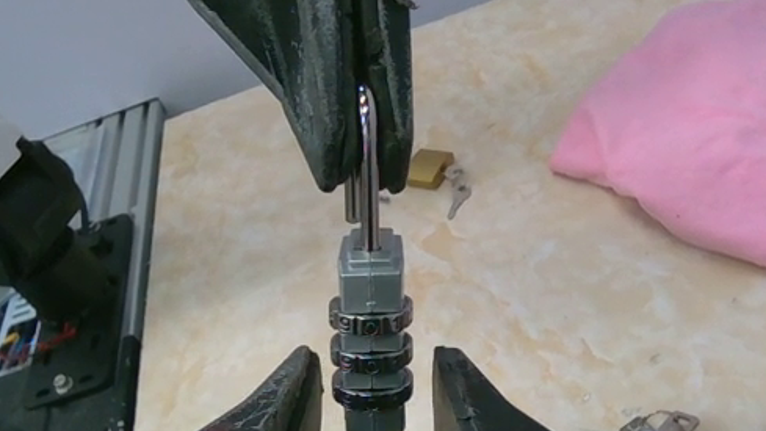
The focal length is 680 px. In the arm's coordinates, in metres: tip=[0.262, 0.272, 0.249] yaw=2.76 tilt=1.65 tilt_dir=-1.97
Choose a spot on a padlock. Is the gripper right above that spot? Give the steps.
Padlock: pixel (368, 279)
Where the gripper would land: (380, 361)
Error right in the picture ≈ 0.009 m
Error up in the picture ≈ -0.016 m (measured parallel to the ground, though from here the point appears above the landing spot)
Picture right, in the arm's axes = (cos(yaw), sin(yaw)) = (cos(2.76), sin(2.76)) = (-0.928, 0.372)
Picture up, in the arm's axes = (-sin(yaw), cos(yaw)) = (-0.372, -0.928)
Move = error right × picture right + error up × picture up = 0.009 × (-0.928, 0.372) + (-0.016) × (-0.372, -0.928) = (-0.002, 0.018) m
Goal = tip + move = (0.262, 0.272) + (-0.002, 0.018) = (0.260, 0.290) m
Length of the move = √((-0.002)² + 0.018²) = 0.018 m
Lined up (within 0.02 m)? 0.018 < 0.02, so yes
